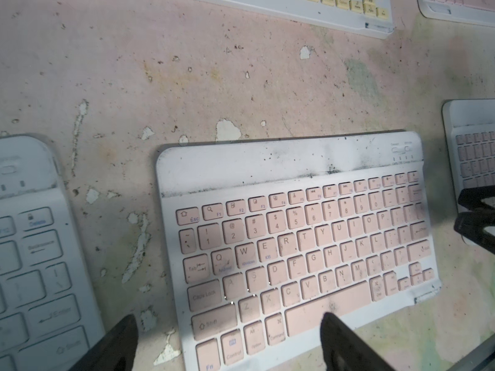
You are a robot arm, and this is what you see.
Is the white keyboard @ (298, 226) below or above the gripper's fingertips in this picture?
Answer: above
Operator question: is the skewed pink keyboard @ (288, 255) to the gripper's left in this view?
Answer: no
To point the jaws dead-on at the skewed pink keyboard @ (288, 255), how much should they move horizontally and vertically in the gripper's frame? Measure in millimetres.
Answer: right 43, then down 22
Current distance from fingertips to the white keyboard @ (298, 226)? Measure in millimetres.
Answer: 86
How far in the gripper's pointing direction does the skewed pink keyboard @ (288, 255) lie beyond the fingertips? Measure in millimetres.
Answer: 57
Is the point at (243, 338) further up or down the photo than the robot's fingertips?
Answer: down
